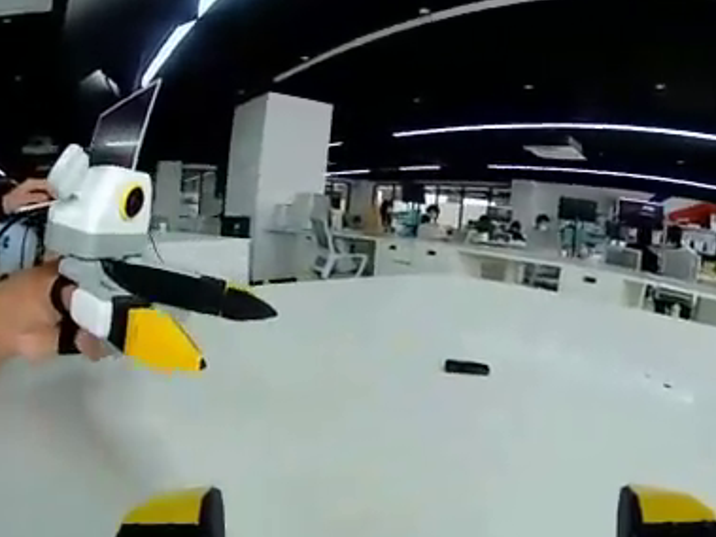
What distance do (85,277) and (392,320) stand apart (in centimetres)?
41.3

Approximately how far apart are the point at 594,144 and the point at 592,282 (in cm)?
367.0

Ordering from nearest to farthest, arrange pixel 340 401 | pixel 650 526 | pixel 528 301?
pixel 650 526, pixel 340 401, pixel 528 301

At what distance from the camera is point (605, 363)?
0.382 metres

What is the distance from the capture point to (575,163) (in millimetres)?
4821

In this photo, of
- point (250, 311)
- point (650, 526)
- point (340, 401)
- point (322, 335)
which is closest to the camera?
point (650, 526)

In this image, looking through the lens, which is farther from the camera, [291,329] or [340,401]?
[291,329]

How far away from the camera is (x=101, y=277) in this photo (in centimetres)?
22.4

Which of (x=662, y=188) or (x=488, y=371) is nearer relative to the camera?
(x=488, y=371)

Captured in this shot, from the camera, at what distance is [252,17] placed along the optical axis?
312.1cm

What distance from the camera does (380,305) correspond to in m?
0.655

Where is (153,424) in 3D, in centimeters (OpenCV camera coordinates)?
(-14.5, 10.0, 23.5)

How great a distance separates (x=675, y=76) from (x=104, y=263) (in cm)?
412.7

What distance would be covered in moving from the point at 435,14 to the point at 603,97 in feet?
6.719

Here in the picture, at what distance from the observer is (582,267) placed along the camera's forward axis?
2092 millimetres

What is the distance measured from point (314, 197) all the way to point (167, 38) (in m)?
2.369

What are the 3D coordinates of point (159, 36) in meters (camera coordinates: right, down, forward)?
(-2.041, -2.340, 3.127)

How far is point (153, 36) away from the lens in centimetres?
313.3

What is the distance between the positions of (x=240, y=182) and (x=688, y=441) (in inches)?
212.64

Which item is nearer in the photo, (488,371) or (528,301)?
(488,371)

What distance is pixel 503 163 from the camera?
5.000 metres

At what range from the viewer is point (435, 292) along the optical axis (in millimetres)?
818

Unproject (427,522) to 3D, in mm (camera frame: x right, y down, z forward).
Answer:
(30, 119, 158)
